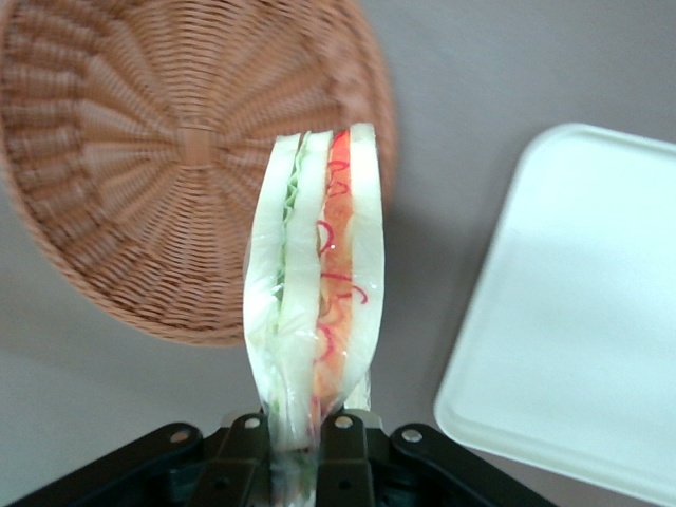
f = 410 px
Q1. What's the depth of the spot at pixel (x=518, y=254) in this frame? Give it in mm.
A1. 307

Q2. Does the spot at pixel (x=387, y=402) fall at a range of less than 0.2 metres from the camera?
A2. no

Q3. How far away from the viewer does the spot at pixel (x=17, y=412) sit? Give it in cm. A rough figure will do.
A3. 45

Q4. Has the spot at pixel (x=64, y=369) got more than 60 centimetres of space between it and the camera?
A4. no

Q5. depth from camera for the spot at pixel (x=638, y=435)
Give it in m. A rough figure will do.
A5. 0.33

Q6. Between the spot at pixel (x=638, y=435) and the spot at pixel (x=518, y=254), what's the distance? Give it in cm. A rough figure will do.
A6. 18

